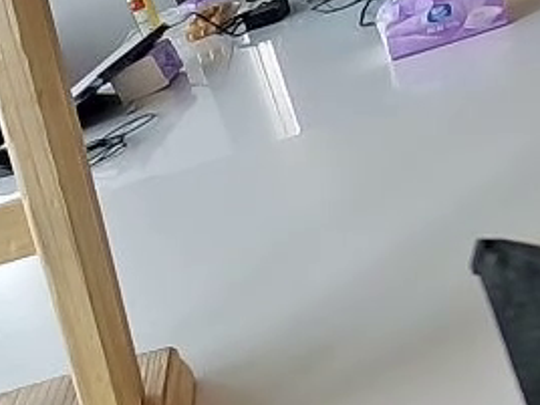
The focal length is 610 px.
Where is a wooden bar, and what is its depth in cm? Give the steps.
Location: (19, 51)
Edges: (24, 200), (91, 183)
Span in pixels = sqrt((91 - 24)^2 + (200 - 183)^2) = 69 px
Actual span ≈ 2.6 cm
Depth = focal length * actual span / span in pixels = 610 * 2.6 / 69 = 23.0 cm
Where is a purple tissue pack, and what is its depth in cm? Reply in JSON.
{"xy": [446, 3], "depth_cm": 63.5}
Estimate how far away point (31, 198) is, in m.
0.232
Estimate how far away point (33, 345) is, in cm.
42.5
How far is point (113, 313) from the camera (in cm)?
25.1
